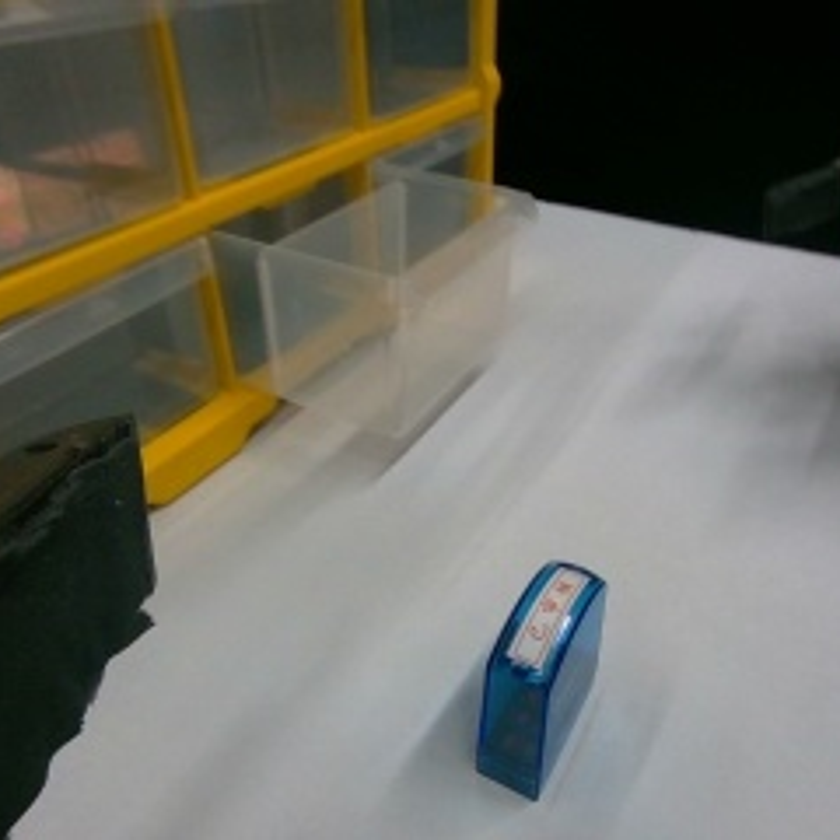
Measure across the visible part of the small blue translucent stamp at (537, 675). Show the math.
Physical span: about 6.8 cm
Opposite edges: (494, 774), (583, 573)
Span in pixels = sqrt((583 - 494)^2 + (774 - 573)^2) = 220 px
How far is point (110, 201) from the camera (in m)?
0.284
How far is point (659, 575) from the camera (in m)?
0.308
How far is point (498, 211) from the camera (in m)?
0.356
